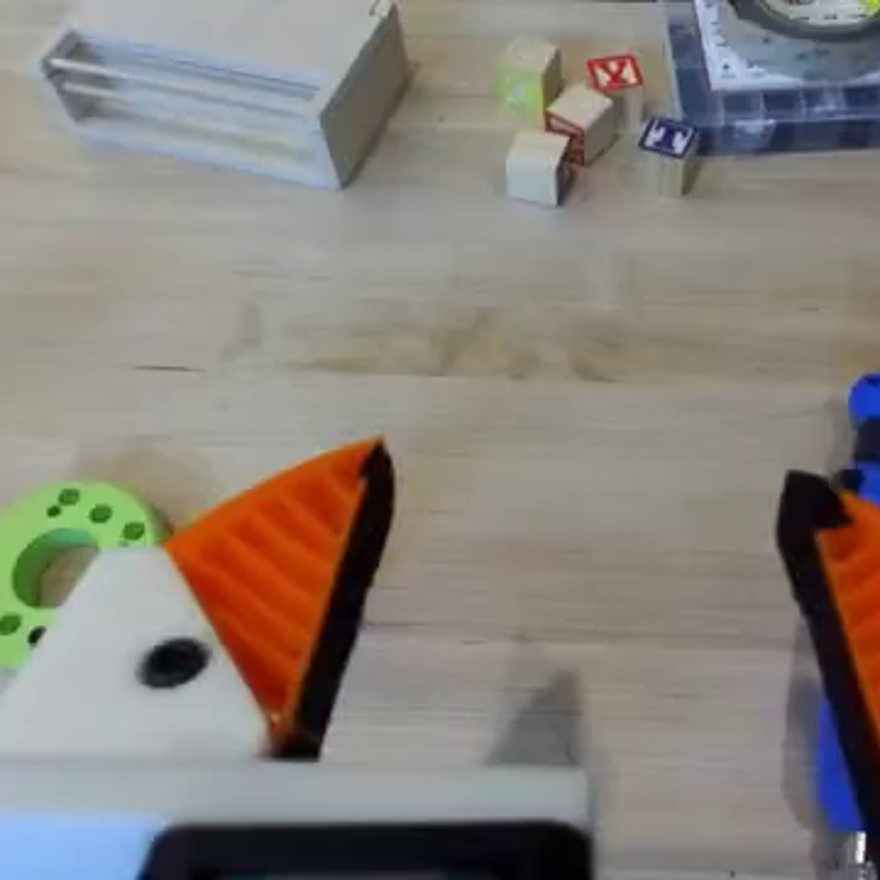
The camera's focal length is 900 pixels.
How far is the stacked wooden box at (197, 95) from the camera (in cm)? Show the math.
Actual size ≈ 20.3 cm
Opposite edges: (57, 95), (402, 95)
Apparent size = 402 - 57 = 345 px
Distance = focal length × actual size / apparent size = 900 × 20.3 / 345 = 53.0 cm
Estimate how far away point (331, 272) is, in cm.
49.9
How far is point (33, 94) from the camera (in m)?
0.58
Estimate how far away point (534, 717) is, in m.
0.38
